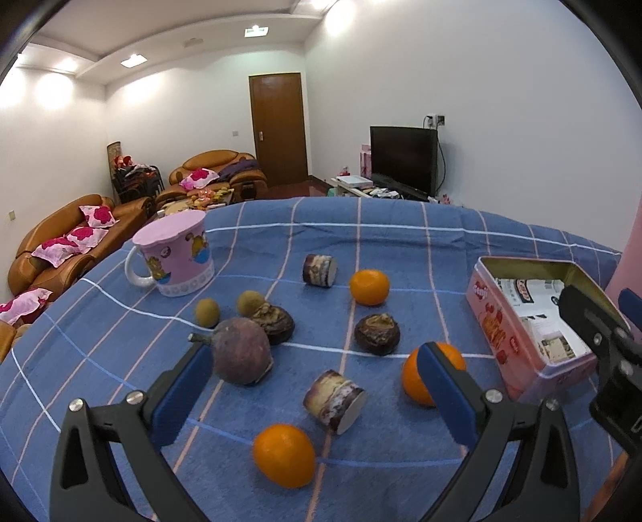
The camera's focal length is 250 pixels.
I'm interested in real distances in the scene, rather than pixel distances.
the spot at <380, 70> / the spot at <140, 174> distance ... 3493 mm
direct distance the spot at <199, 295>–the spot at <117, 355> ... 125 mm
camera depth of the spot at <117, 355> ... 184 mm
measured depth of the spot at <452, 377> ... 74 mm
